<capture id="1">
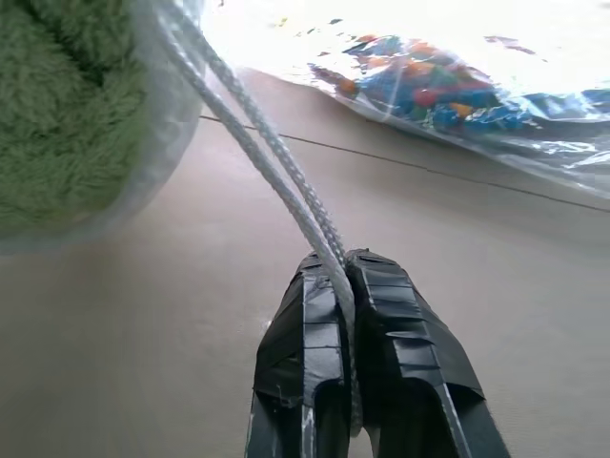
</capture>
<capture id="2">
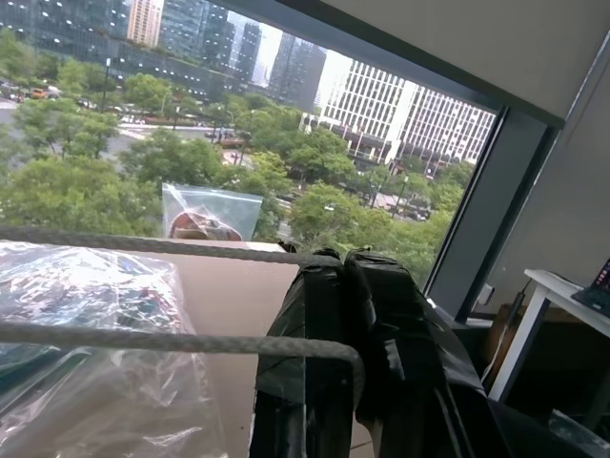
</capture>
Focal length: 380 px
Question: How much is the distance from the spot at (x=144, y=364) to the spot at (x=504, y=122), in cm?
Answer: A straight line from the spot at (x=144, y=364) to the spot at (x=504, y=122) would be 106.9 cm long.

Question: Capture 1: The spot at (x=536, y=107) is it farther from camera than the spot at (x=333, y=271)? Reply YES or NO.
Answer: YES

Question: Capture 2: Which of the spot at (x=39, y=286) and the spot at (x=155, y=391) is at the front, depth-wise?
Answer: Comparing the spot at (x=39, y=286) and the spot at (x=155, y=391), the smaller distance from the camera belongs to the spot at (x=155, y=391).

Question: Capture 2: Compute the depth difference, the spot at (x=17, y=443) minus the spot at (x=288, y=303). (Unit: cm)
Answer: The offset in depth of the spot at (x=17, y=443) relative to the spot at (x=288, y=303) is 11.7 cm.

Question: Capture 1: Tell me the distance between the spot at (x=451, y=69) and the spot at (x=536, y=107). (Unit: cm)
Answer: The estimated distance from the spot at (x=536, y=107) to the spot at (x=451, y=69) is 5.0 cm.

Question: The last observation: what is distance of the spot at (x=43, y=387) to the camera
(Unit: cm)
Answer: The spot at (x=43, y=387) lies at roughly 21.3 cm from the camera.

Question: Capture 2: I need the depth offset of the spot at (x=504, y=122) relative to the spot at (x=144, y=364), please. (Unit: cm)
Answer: Measured from the camera, the spot at (x=504, y=122) sits behind the spot at (x=144, y=364) by 75.6 cm.

